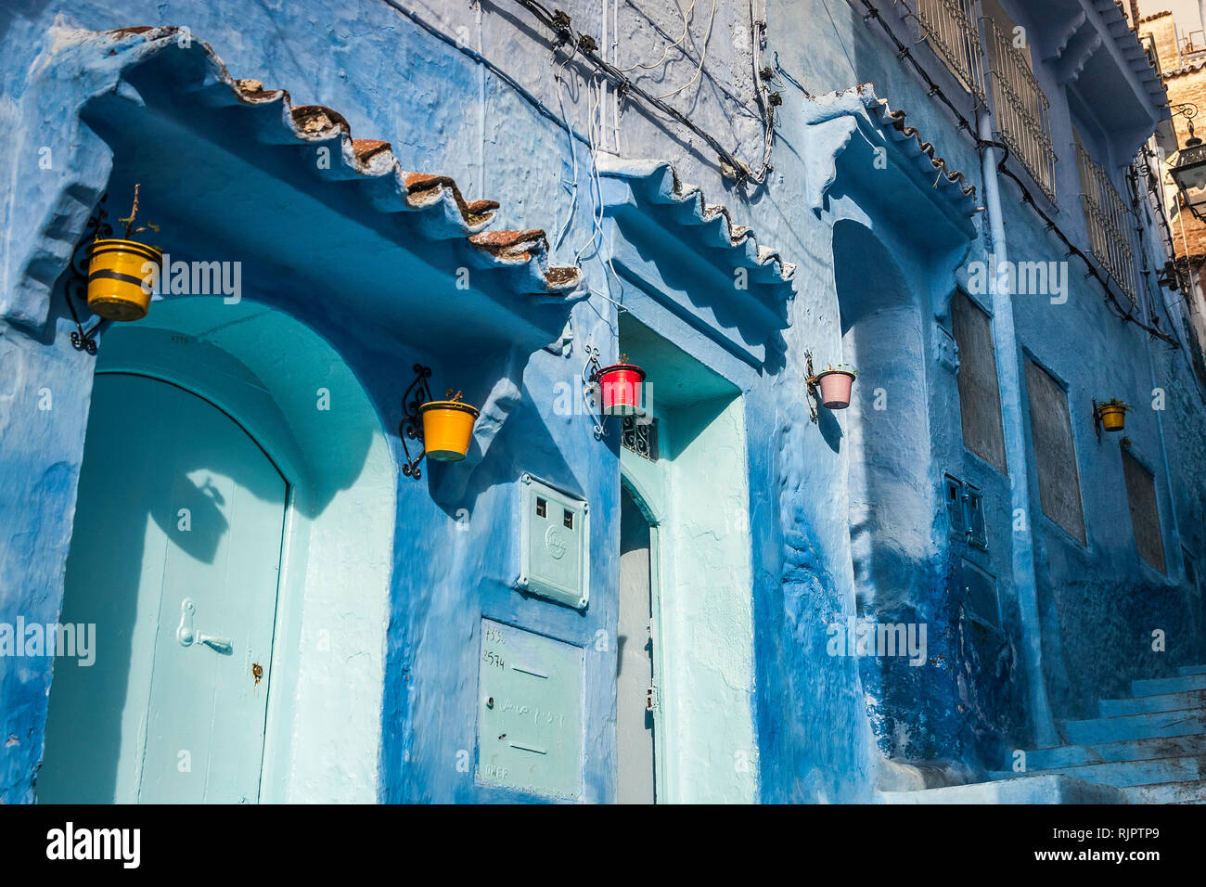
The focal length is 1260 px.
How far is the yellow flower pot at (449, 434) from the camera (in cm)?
455.5
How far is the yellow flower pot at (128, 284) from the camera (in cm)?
347.7
